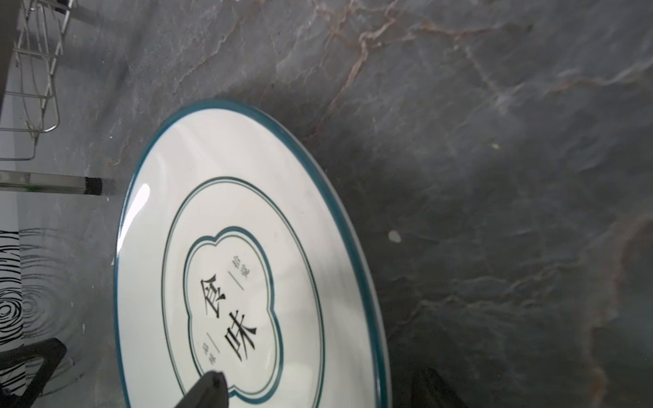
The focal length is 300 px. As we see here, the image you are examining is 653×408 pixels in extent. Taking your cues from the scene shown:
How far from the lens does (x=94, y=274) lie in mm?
294

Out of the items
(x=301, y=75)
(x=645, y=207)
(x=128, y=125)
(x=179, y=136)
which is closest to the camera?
(x=645, y=207)

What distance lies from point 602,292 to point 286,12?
0.15 meters

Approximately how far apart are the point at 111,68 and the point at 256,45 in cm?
20.0

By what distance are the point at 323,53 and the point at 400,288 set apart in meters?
0.09

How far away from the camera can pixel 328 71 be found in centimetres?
12.4

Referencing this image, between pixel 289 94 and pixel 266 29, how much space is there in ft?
0.12

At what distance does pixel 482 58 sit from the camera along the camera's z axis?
91 mm

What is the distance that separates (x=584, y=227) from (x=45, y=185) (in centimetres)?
35.0

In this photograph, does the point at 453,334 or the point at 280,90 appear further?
the point at 280,90

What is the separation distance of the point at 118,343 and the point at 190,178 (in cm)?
12.2

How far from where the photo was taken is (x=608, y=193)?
75 mm

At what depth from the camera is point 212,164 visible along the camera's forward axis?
0.15 m

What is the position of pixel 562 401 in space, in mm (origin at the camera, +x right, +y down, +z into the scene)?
(61, 48, 79)

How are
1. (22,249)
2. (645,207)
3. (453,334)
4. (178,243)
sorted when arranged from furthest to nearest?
1. (22,249)
2. (178,243)
3. (453,334)
4. (645,207)

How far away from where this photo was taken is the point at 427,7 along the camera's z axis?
10.1 centimetres

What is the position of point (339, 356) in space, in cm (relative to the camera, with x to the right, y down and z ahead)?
(0.4, 5.2, 11.0)

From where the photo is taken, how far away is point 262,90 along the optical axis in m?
0.15

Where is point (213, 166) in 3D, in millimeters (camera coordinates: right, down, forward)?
(-59, -18, 155)

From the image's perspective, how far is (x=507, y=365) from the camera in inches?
3.38

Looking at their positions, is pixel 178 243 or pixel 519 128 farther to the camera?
pixel 178 243

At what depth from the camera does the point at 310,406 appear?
0.394 feet

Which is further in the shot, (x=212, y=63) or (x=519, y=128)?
(x=212, y=63)
